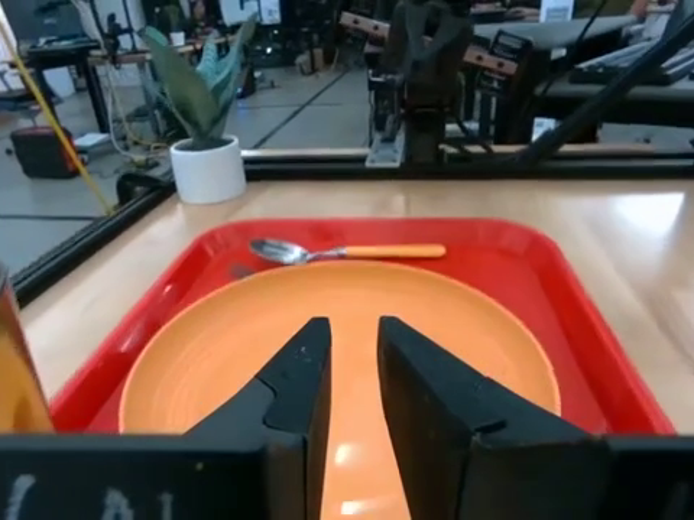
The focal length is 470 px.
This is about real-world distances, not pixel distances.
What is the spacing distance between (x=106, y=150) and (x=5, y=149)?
4.977 ft

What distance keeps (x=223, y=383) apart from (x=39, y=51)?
4445 mm

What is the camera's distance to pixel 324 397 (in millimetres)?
83

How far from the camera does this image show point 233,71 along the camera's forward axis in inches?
23.50

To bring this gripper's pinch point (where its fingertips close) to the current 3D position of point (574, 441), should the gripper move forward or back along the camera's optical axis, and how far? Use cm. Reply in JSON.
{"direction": "back", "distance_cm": 6.9}

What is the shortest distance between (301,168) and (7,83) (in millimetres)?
5463

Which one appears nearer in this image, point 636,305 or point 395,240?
point 636,305

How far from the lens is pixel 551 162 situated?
66.0cm

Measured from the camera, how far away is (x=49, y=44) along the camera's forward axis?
12.113ft

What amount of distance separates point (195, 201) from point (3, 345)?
0.538 metres

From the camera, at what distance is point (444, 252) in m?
0.467

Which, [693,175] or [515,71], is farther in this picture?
[693,175]

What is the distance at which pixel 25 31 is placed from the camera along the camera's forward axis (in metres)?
3.635

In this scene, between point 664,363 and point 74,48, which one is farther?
point 74,48

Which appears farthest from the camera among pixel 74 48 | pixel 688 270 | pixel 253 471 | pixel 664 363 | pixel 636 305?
pixel 74 48

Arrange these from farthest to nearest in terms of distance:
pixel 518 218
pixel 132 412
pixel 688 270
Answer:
pixel 518 218 > pixel 688 270 > pixel 132 412

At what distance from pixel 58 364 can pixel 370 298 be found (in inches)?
9.77

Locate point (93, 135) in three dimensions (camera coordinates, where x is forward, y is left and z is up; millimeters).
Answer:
(4137, 2342, 1154)

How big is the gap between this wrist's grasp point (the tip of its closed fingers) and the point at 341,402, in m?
0.198

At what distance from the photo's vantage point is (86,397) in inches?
11.51

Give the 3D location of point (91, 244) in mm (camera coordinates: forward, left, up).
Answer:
(512, 292, 17)

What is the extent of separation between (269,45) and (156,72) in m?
5.927

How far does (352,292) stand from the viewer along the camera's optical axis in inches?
14.87

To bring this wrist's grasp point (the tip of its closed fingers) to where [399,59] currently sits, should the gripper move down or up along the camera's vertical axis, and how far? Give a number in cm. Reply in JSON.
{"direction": "up", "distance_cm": 20.6}

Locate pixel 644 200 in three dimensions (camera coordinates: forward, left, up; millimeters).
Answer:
(575, -347, 70)

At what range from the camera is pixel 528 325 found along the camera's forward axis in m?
0.366

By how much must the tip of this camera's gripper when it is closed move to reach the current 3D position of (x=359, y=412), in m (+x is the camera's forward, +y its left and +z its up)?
(0.178, -0.006, -0.073)
